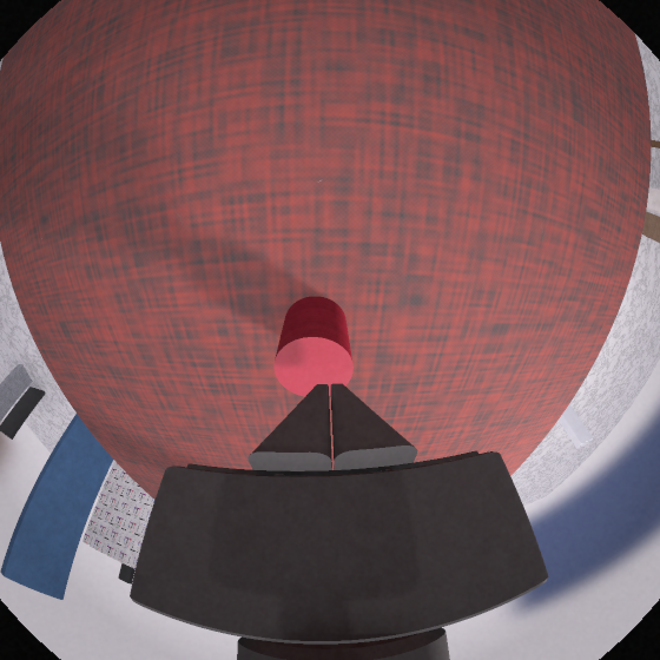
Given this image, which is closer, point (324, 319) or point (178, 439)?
point (324, 319)

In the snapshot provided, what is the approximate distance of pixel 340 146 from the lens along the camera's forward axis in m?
0.12

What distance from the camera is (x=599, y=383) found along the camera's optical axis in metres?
1.49

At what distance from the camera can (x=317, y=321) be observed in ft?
0.45

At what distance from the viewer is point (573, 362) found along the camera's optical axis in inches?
8.23

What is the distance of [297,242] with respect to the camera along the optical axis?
14.6cm

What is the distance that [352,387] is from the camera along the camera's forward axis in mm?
207

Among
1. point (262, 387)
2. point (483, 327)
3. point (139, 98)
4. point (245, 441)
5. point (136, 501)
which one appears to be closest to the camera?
point (139, 98)

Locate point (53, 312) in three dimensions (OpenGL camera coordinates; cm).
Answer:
(-27.4, 1.7, -15.9)

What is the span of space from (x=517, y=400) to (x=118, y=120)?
42.4cm

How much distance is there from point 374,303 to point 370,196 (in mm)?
67

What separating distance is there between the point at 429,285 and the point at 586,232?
0.520 ft

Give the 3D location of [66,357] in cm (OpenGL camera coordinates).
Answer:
(-29.2, -3.1, -18.8)

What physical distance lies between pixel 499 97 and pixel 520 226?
0.293ft

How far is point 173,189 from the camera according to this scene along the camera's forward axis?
0.12m

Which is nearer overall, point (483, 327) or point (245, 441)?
point (483, 327)

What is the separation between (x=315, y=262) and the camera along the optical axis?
0.502 feet

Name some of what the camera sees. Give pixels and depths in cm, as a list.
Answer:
- cylinder (314, 347): 12.8 cm
